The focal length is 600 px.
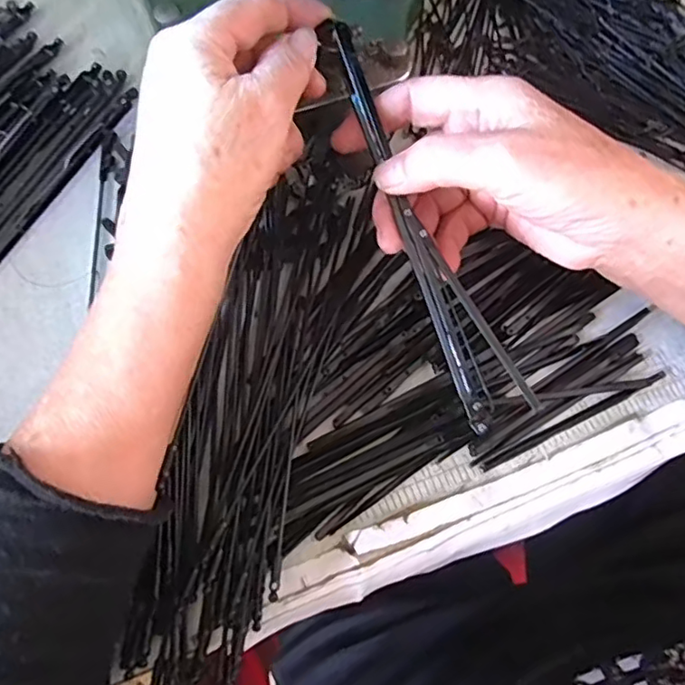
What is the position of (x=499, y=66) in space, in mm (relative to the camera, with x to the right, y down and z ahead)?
(90, -156, 334)

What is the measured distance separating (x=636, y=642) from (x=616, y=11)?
1.221ft

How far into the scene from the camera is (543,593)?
38.6 cm

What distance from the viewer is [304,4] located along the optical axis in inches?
9.98

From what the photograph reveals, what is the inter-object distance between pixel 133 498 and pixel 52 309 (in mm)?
129

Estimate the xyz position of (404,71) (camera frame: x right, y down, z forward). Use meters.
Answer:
(0.032, -0.135, 0.295)

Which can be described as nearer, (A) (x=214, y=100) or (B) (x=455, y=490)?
(A) (x=214, y=100)

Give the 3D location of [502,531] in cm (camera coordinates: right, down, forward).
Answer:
(6.9, 8.1, 25.9)

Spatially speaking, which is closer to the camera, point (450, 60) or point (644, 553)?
point (450, 60)

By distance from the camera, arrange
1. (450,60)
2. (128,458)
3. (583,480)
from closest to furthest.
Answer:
(128,458) < (583,480) < (450,60)

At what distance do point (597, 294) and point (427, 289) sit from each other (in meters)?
0.10

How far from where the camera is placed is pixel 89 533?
0.19 m

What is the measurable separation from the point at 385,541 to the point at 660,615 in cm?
23.2

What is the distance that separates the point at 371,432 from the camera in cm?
27.1

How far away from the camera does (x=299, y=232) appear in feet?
0.98

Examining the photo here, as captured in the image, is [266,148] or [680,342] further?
[680,342]

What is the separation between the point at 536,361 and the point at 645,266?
0.210ft

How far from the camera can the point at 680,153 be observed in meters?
0.32

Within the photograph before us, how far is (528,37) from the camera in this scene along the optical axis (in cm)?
33.9

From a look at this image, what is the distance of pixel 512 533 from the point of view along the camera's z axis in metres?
0.26

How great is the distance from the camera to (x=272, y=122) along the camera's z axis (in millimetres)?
216

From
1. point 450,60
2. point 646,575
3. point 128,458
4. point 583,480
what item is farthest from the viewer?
point 646,575

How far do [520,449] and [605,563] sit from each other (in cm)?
19.4
